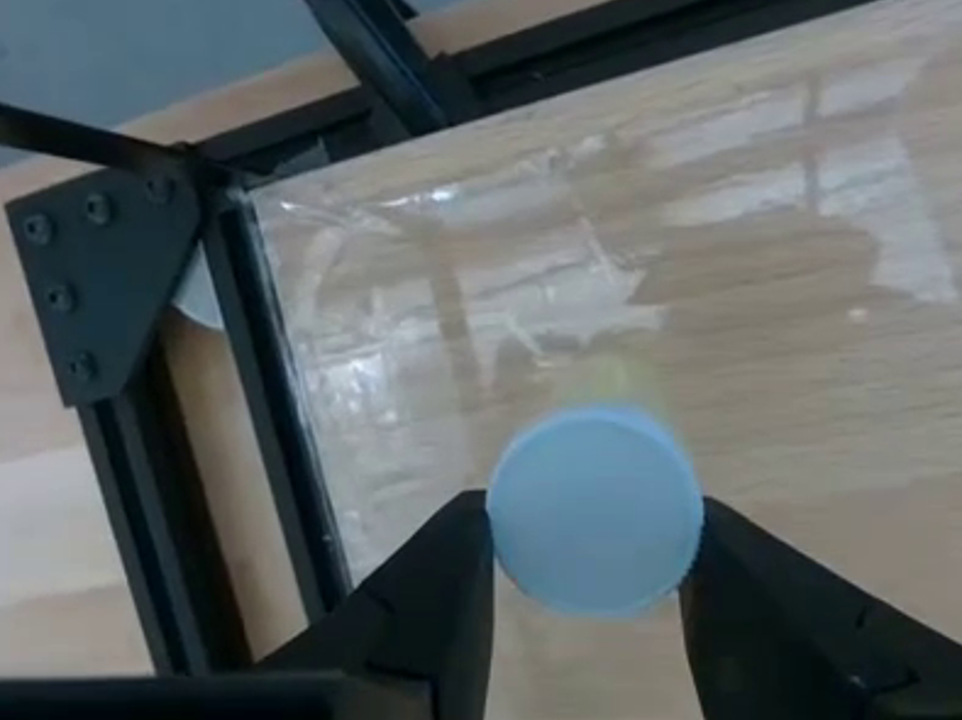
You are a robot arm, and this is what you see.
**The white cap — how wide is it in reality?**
Around 2.5 centimetres.

